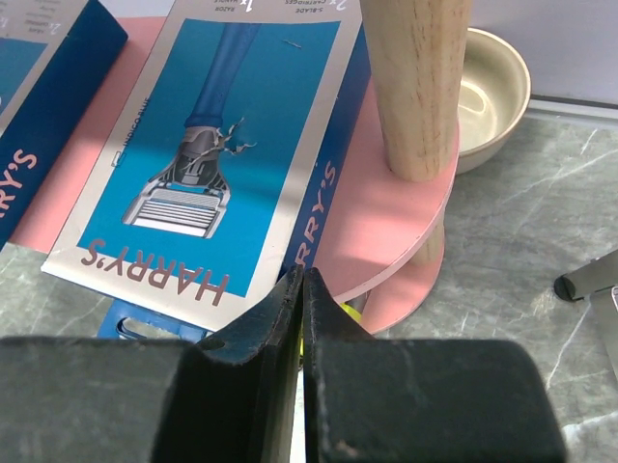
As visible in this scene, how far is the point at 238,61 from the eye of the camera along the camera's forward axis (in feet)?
0.602

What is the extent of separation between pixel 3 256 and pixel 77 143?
375 mm

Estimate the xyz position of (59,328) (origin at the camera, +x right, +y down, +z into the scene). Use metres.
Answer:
(-0.299, 0.115, 0.436)

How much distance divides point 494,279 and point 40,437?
1.169 feet

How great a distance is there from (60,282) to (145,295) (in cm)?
39.5

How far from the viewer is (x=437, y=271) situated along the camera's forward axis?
329 mm

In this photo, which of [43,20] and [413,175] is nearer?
[413,175]

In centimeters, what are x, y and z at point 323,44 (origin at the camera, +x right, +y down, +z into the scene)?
(0.4, -8.5, 17.4)

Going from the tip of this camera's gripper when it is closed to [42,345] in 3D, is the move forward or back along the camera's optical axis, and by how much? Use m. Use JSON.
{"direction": "back", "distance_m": 0.115}

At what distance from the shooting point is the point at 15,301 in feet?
1.532

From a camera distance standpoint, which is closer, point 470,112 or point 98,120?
point 98,120

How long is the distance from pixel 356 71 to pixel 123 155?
0.119m

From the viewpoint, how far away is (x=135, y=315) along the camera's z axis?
15.9cm

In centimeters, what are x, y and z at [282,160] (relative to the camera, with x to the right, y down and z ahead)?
(-1.4, -2.9, 15.9)

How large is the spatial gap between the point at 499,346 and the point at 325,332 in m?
0.053

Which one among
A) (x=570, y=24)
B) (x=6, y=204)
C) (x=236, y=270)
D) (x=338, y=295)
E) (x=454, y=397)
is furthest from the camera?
(x=570, y=24)

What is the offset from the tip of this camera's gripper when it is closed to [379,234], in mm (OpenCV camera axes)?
(34, -16, 24)

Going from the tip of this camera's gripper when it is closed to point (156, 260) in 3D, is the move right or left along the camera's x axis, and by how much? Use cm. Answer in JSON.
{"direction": "left", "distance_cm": 6.1}

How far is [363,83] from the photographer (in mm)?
186

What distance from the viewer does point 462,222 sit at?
1.180 ft

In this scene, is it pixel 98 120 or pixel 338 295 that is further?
pixel 98 120

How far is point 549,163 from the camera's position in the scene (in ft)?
1.170

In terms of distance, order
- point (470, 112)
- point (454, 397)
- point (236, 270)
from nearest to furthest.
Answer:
point (454, 397)
point (236, 270)
point (470, 112)

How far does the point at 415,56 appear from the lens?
0.105 metres

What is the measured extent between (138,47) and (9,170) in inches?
4.52

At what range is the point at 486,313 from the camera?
0.328 meters

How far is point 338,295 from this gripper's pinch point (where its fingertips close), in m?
0.027
